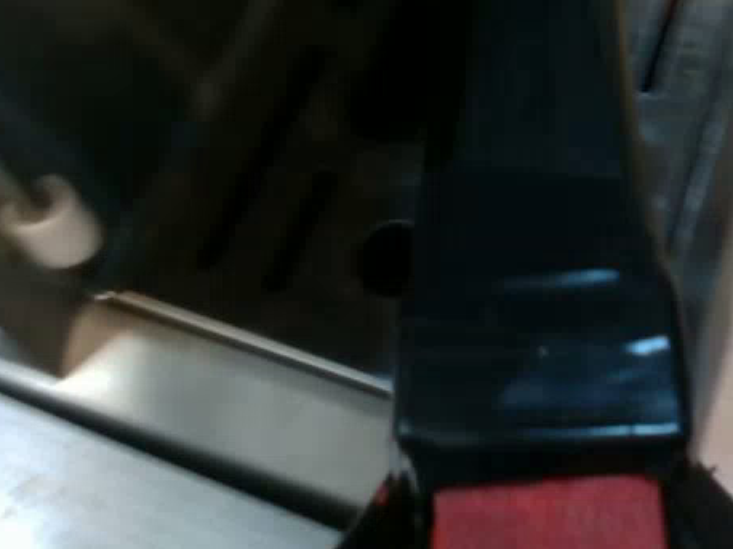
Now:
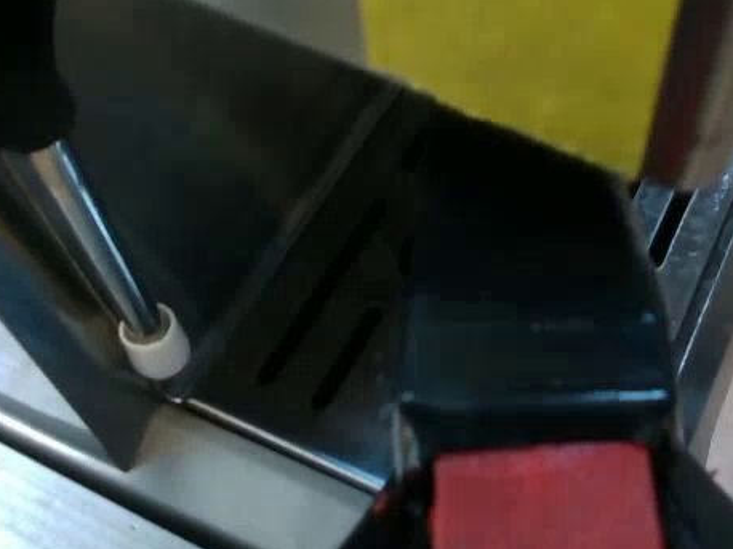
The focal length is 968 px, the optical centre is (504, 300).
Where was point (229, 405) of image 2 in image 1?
[167, 299]
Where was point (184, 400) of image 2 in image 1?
[112, 297]
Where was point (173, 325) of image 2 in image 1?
[74, 201]
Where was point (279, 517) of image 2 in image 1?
[238, 421]
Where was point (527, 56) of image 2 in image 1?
out of view
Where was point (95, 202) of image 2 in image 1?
out of view
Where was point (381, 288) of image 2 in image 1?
[335, 149]
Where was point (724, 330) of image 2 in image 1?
out of view
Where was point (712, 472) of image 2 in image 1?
out of view
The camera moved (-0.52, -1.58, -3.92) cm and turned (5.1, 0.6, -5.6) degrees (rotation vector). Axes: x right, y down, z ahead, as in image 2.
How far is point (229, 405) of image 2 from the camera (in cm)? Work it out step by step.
In image 1: (167, 299)
Lens distortion: small
Without the rotation = (167, 299) rotated by (-5.1, -0.6, 5.6) degrees = (152, 352)
Parallax in x = 152 - 229 = -77 px
Pixels from centre = 152 - 504 = -352 px
Depth = (focal length · move right - pixels from centre · move ahead) / parallax = (968 · (-0.52) - (-352) · (-3.92)) / (-77) = (-503.36 - 1379.84) / (-77) = -1883.2 / (-77) = 24.5 cm
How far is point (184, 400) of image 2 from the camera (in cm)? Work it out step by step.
In image 1: (112, 297)
Lens distortion: small
Without the rotation = (112, 297) rotated by (-5.1, -0.6, 5.6) degrees = (97, 344)
Parallax in x = 97 - 184 = -87 px
Pixels from centre = 97 - 504 = -407 px
Depth = (focal length · move right - pixels from centre · move ahead) / parallax = (968 · (-0.52) - (-407) · (-3.92)) / (-87) = (-503.36 - 1595.44) / (-87) = -2098.8 / (-87) = 24.1 cm
